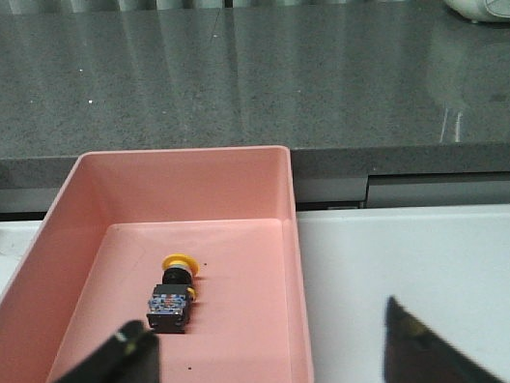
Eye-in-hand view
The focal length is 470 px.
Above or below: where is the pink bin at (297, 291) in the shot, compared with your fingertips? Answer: Above.
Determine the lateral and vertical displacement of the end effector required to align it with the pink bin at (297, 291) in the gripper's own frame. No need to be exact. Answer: Right 3 centimeters / down 11 centimeters.
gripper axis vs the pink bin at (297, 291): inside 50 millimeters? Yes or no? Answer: No.
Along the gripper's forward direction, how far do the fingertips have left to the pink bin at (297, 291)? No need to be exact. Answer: 23 centimeters.
